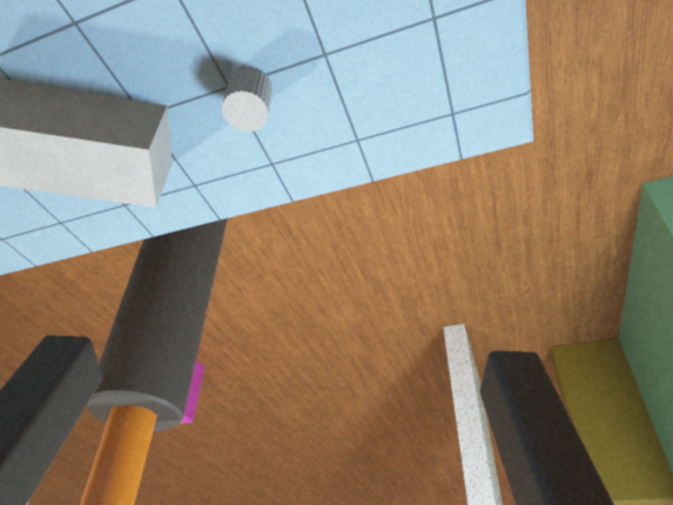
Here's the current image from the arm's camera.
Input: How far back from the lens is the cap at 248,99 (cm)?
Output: About 20.8 centimetres.
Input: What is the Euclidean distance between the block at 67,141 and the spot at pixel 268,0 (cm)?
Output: 10.2 centimetres
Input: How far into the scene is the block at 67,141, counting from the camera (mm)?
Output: Roughly 209 millimetres.
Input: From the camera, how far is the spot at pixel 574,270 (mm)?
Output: Roughly 1483 millimetres from the viewpoint.
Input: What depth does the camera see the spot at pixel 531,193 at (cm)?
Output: It's about 125.8 centimetres away.
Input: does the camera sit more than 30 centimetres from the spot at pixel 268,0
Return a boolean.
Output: False
